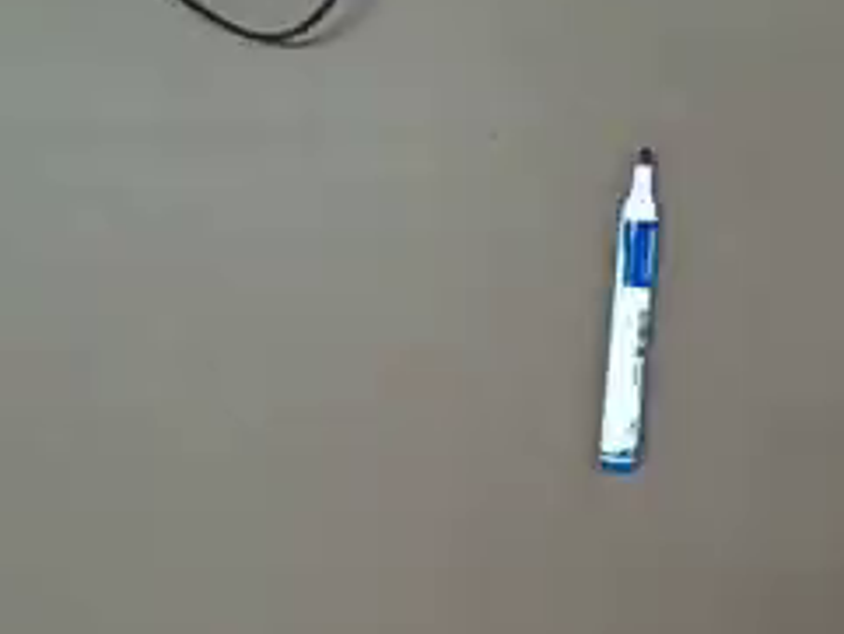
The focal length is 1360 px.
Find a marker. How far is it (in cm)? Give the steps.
Location: (639, 215)
Endpoints: (618, 472), (645, 147)
Span in pixels = √((645 − 618)² + (472 − 147)²) = 326 px
Actual span ≈ 13.9 cm
Distance from the camera = focal length × actual span / span in pixels = 1360 × 13.9 / 326 = 58.0 cm
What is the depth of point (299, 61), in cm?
58.1
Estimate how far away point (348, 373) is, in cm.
59.6
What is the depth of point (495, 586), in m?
0.604
